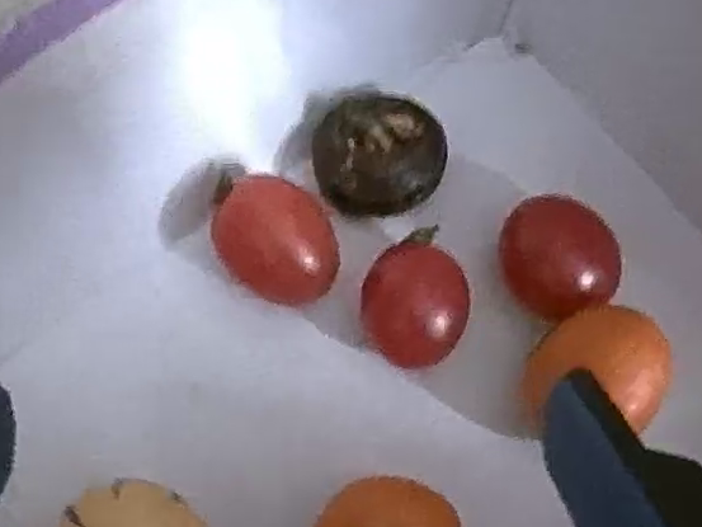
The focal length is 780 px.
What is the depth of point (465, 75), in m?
0.264
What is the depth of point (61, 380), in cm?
22.6
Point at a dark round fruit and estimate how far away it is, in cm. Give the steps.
Pixel: (380, 154)
Edges: (307, 153), (447, 153)
Span in the image = 447 - 307 = 140 px
True span ~ 4.3 cm
Depth = focal length * true span / span in the image = 780 * 4.3 / 140 = 24.0 cm
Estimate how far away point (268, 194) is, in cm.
22.2
